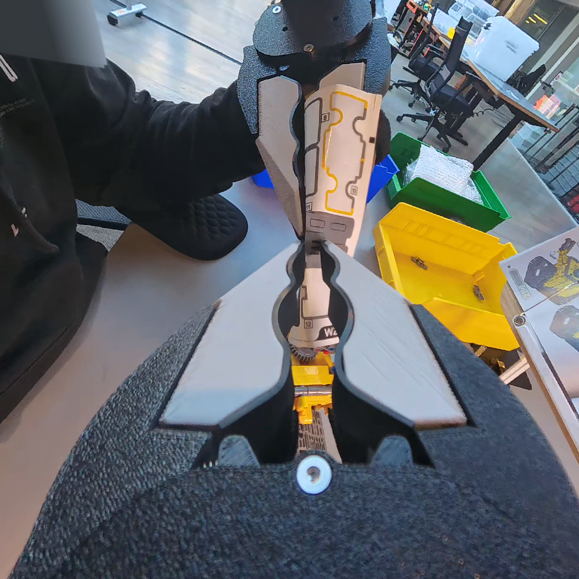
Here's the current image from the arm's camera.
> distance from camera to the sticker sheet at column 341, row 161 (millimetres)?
144
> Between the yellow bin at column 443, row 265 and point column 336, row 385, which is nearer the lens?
point column 336, row 385
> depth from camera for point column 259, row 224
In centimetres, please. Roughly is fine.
52
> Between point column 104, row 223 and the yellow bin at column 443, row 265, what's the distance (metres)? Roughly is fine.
0.63
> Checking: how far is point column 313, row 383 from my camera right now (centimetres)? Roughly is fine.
26
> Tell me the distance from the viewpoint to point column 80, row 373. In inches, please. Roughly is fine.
12
